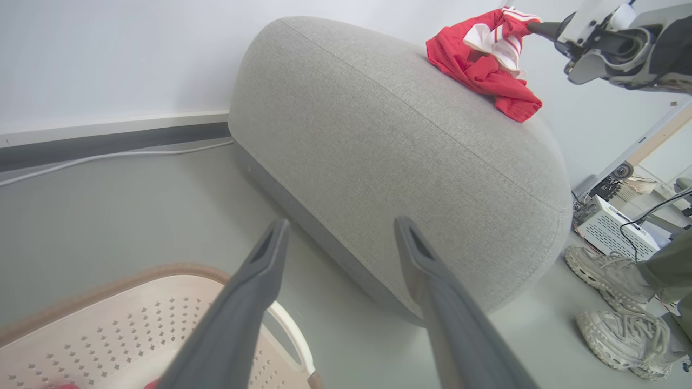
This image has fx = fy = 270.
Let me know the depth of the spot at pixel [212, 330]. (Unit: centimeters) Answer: Approximately 6.1 cm.
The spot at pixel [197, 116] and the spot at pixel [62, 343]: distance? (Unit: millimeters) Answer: 514 mm or so.
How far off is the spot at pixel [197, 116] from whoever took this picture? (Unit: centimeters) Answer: Its depth is about 59.4 cm.
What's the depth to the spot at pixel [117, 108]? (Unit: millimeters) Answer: Its depth is about 462 mm.
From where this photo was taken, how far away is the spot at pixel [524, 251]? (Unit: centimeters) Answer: It's about 29.1 cm away.
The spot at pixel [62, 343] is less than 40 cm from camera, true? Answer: yes
